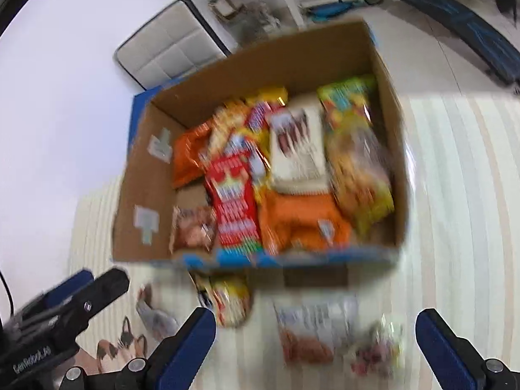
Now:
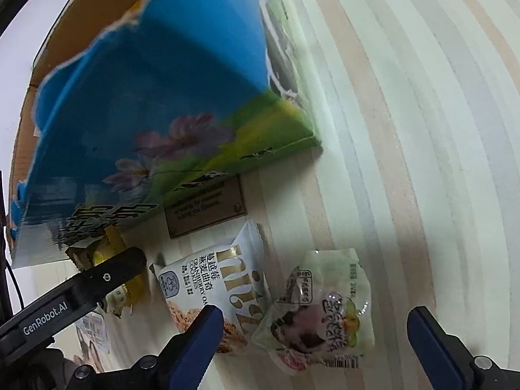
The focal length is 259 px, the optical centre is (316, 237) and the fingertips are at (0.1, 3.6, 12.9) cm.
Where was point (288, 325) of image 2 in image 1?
[367, 350]
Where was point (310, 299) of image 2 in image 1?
[380, 339]
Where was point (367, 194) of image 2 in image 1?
[412, 296]
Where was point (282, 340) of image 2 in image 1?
[362, 357]
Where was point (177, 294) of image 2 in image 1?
[294, 325]
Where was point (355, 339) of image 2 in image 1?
[396, 360]
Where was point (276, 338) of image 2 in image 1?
[358, 357]
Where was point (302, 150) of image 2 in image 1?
[387, 267]
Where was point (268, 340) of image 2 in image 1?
[351, 358]
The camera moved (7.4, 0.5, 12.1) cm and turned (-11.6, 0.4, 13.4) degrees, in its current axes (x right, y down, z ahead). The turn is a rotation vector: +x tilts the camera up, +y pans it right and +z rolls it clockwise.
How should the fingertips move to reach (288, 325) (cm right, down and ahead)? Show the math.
Match in image 1: (367, 350)
Lens distortion: too large to triangulate
Depth ≈ 12.0 cm
Right of the camera ≈ -1.4 cm
Down from the camera ≈ 4.3 cm
Offset = (right, down, depth) − fingertips = (-1.4, 4.3, 12.0) − (0.1, 3.6, 12.9) = (-1.5, 0.7, -0.9) cm
Between the fingers? yes
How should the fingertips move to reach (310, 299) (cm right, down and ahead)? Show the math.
Match in image 1: (380, 339)
Lens distortion: too large to triangulate
Depth ≈ 11.7 cm
Right of the camera = (x − centre x) × depth ÷ focal length = (310 − 316) × 11.7 ÷ 259 = -0.3 cm
Down from the camera = (y − centre y) × depth ÷ focal length = (299 − 237) × 11.7 ÷ 259 = 2.8 cm
Offset = (right, down, depth) − fingertips = (-0.3, 2.8, 11.7) − (0.1, 3.6, 12.9) = (-0.4, -0.8, -1.2) cm
Between the fingers? maybe
